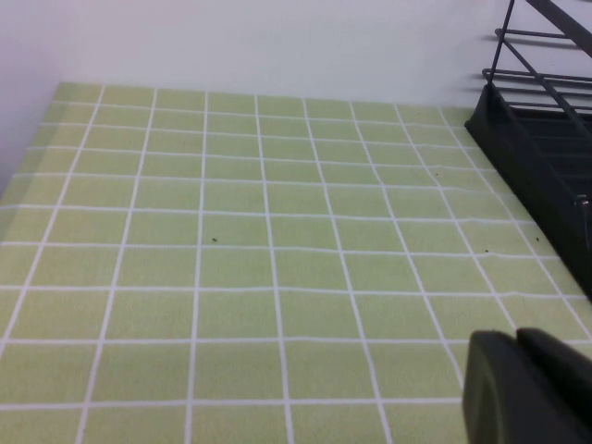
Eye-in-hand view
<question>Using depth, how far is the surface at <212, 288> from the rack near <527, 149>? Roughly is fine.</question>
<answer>30 cm</answer>
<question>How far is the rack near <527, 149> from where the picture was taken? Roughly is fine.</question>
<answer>47 cm</answer>
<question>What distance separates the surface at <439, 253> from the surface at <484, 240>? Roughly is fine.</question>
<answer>4 cm</answer>
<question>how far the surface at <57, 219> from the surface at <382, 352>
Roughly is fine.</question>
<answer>22 cm</answer>
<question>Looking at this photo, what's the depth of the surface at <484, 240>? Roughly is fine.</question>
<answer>40 cm</answer>
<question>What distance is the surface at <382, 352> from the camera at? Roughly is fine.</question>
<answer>31 cm</answer>
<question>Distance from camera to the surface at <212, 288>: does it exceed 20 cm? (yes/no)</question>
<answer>Yes</answer>
